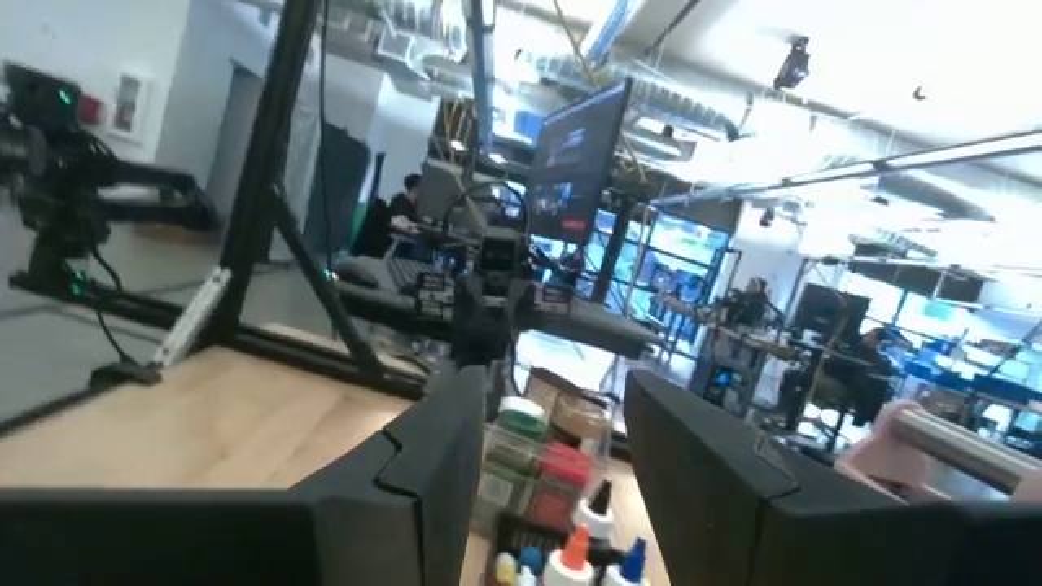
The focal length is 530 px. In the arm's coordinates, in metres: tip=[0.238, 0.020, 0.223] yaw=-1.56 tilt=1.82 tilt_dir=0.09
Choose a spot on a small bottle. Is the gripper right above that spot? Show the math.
Small bottle: at (565, 559)
Spot straight below the gripper: below the picture
Error right in the picture ≈ 0.064 m
Error up in the picture ≈ 0.187 m
Picture right, in the arm's axes = (cos(yaw), sin(yaw)) = (cos(-1.56), sin(-1.56)) = (0.011, -1.000)
Picture up, in the arm's axes = (-sin(yaw), cos(yaw)) = (1.000, 0.011)
Move = error right × picture right + error up × picture up = 0.064 × (0.011, -1.000) + 0.187 × (1.000, 0.011) = (0.188, -0.062) m
New position = tip + move = (0.238, 0.020) + (0.188, -0.062) = (0.426, -0.042) m
Length of the move = √(0.188² + (-0.062)²) = 0.198 m
Lined up (within 0.02 m)? 0.198 ≥ 0.02, so no
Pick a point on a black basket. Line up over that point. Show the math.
Black basket: at (518, 534)
Spot straight below the gripper: below the picture
Error right in the picture ≈ 0.052 m
Error up in the picture ≈ 0.302 m
Picture right, in the arm's axes = (cos(yaw), sin(yaw)) = (cos(-1.56), sin(-1.56)) = (0.011, -1.000)
Picture up, in the arm's axes = (-sin(yaw), cos(yaw)) = (1.000, 0.011)
Move = error right × picture right + error up × picture up = 0.052 × (0.011, -1.000) + 0.302 × (1.000, 0.011) = (0.303, -0.049) m
New position = tip + move = (0.238, 0.020) + (0.303, -0.049) = (0.541, -0.029) m
Length of the move = √(0.303² + (-0.049)²) = 0.307 m
Lined up before moving (within 0.02 m)? 0.307 ≥ 0.02, so no
